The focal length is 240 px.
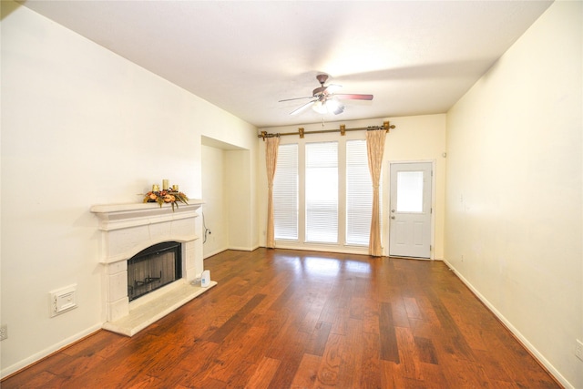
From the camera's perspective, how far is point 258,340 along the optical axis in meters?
2.30

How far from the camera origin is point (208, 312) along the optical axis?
2.84 meters

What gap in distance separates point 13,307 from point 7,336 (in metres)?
0.21

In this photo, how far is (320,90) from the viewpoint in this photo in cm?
313

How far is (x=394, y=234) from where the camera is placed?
508cm

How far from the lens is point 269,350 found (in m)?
2.15

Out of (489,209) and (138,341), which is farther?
(489,209)

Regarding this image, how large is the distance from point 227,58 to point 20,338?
10.4 ft

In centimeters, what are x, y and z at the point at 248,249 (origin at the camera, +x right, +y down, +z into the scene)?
(-101, 128, 563)

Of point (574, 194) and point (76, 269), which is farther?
point (76, 269)

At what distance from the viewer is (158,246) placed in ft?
10.5

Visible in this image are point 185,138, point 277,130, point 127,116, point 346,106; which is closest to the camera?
point 127,116

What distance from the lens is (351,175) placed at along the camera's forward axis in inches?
209

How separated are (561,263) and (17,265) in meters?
4.19

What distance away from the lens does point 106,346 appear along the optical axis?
7.23 feet

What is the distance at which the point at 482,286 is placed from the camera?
10.1ft

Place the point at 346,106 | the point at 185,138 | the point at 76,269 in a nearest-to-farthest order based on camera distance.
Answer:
1. the point at 76,269
2. the point at 185,138
3. the point at 346,106

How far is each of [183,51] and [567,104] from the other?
3.44 m

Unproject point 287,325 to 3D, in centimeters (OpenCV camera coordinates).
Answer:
(-4, 139, 254)

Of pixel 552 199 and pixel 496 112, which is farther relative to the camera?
pixel 496 112

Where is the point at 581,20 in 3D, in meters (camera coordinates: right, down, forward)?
(2.00, -1.20, 1.66)

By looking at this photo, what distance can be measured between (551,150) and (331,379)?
251cm

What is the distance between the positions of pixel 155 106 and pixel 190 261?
2.25 m
